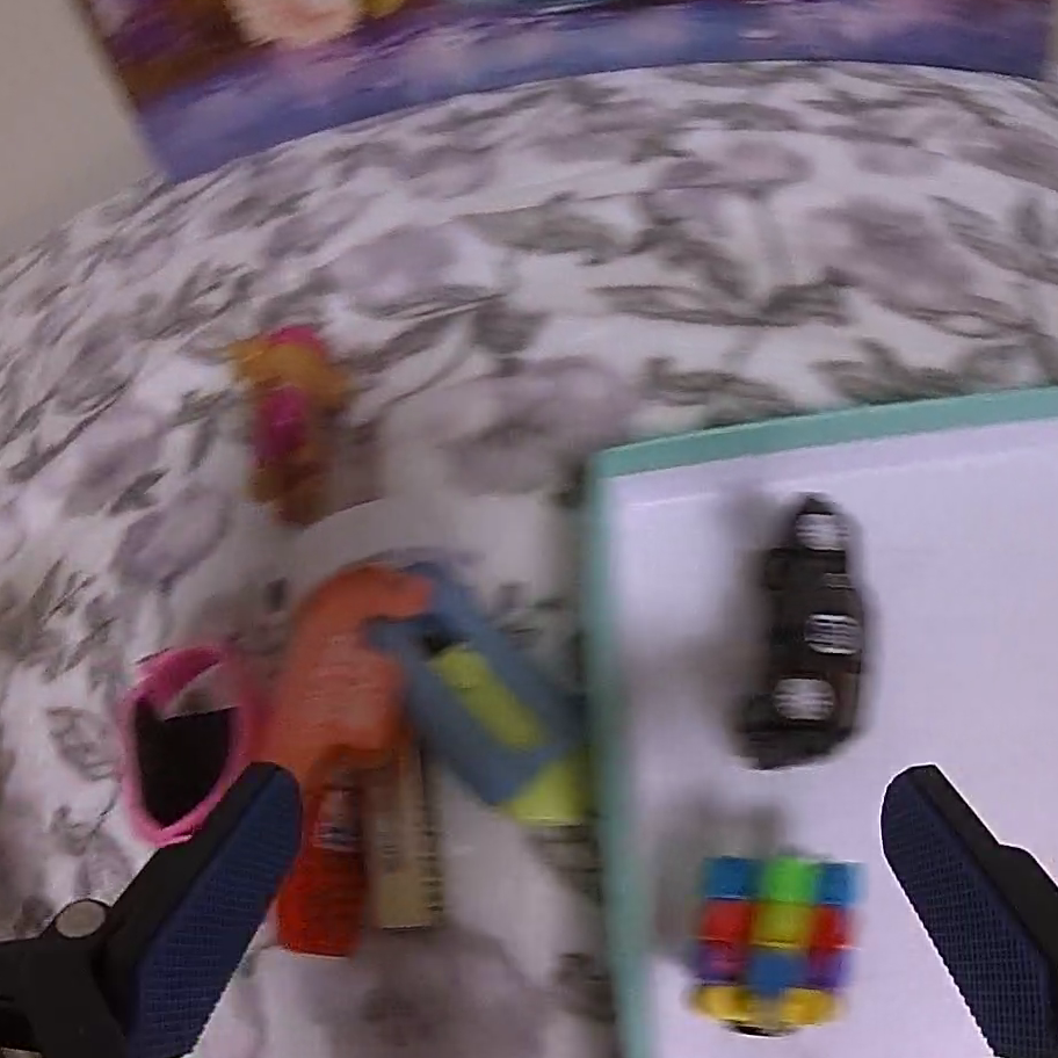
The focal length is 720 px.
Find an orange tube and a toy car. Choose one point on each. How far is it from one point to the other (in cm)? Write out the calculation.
Orange tube: at (331, 730), depth ≈ 16.5 cm
Toy car: at (811, 636), depth ≈ 16.8 cm
Offset across the image ≈ 12.0 cm
Depth offset = 16.8 − 16.5 = 0.3 cm
Total distance = √(offset across the image² + depth offset²) = √(12.0² + 0.3²) = 12.0 cm
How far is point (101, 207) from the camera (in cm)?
42.3
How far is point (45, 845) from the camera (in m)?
0.217
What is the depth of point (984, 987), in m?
0.068
